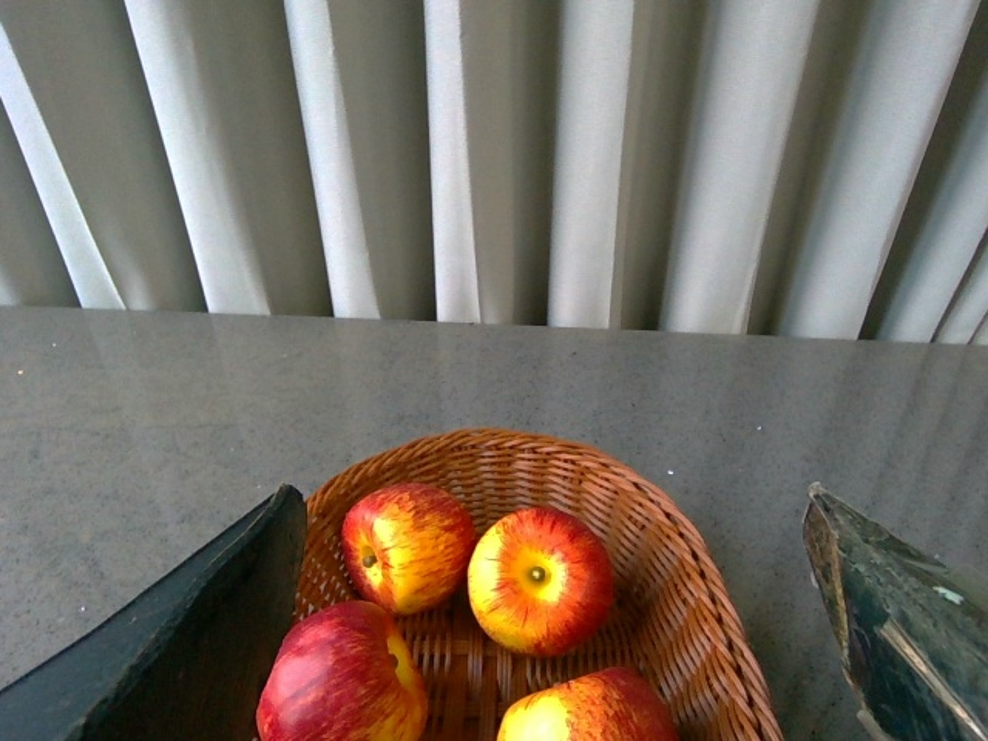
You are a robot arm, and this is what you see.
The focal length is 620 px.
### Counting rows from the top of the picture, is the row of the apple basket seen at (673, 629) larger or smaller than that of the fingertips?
larger

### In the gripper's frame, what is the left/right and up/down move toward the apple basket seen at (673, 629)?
81 millimeters to the right and 190 millimeters down

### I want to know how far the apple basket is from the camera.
roughly 305 millimeters

